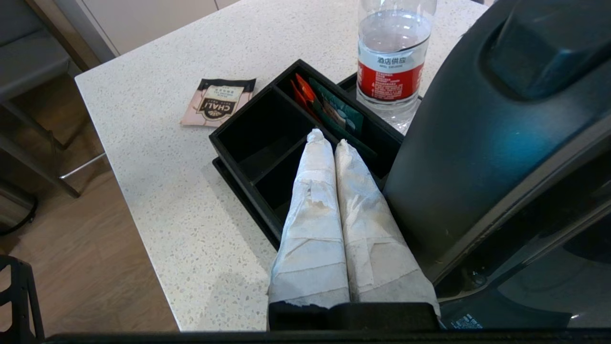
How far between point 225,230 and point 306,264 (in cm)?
24.6

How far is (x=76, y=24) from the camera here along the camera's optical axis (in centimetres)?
127.5

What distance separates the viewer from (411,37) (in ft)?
0.850

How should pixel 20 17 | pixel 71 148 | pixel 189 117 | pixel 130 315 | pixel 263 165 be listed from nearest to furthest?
1. pixel 263 165
2. pixel 189 117
3. pixel 130 315
4. pixel 20 17
5. pixel 71 148

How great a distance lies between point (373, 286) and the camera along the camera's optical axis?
0.249 ft

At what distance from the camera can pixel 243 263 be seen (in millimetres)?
285

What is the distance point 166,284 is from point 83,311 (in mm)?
1111

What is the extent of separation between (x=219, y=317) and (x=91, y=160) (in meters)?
1.419

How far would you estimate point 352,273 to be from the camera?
0.082 meters

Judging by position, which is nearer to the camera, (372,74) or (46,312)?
(372,74)

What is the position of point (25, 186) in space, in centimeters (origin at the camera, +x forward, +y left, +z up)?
(145.4, 135.2, -6.6)

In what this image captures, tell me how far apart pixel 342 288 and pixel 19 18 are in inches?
69.37

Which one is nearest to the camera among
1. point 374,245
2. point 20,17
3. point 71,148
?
point 374,245

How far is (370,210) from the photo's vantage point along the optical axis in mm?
99

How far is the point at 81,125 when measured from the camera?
1.616m

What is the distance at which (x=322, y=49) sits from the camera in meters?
0.466

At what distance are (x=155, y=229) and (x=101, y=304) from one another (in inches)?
41.02

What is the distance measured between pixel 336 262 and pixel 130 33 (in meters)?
1.626

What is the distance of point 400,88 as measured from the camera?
0.958 feet

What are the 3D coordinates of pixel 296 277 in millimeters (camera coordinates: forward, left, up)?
(77, 3, -26)

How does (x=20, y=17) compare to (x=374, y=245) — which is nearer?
(x=374, y=245)

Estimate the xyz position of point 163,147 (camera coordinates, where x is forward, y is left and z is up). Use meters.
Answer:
(0.392, 0.184, 0.031)

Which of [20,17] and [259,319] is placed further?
[20,17]
